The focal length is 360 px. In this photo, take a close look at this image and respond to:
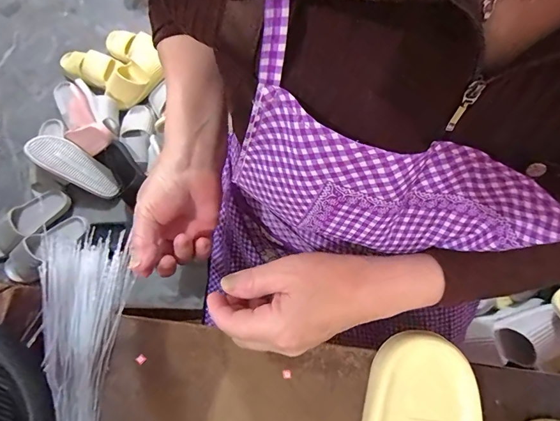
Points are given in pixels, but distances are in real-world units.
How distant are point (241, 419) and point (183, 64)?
307 millimetres

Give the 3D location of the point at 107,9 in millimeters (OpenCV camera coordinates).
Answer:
(-683, -796, 1400)

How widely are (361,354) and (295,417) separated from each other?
0.238ft

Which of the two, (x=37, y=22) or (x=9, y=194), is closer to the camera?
(x=9, y=194)

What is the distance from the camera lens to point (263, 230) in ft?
1.45

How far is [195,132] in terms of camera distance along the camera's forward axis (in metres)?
0.33

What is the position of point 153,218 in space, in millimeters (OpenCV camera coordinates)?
(-111, 7, 312)

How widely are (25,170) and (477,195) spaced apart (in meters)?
1.31

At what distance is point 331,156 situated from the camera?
18.9cm

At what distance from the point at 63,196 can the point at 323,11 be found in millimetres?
1202

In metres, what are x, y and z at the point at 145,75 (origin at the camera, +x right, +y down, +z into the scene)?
(-0.450, -0.455, 1.189)

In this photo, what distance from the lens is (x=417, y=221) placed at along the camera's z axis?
24.2 cm

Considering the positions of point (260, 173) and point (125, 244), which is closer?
point (260, 173)

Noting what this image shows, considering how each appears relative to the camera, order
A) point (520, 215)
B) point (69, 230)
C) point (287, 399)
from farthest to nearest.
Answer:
point (69, 230)
point (287, 399)
point (520, 215)

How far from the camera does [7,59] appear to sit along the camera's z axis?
1.29 meters

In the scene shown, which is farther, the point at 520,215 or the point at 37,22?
the point at 37,22

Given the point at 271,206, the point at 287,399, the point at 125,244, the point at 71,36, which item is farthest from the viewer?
the point at 71,36

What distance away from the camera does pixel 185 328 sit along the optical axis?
306 millimetres

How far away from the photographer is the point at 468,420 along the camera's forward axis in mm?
271

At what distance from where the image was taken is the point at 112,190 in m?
1.14

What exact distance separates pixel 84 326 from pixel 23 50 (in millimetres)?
1473

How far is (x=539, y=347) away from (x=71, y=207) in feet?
4.12

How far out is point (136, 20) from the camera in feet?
4.64
